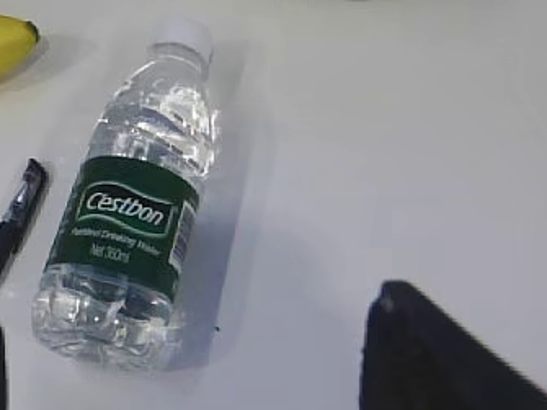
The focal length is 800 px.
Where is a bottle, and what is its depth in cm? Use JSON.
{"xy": [102, 309], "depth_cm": 33.3}
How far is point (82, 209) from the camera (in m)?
0.353
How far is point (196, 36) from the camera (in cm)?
41.2
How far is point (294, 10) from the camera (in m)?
0.462
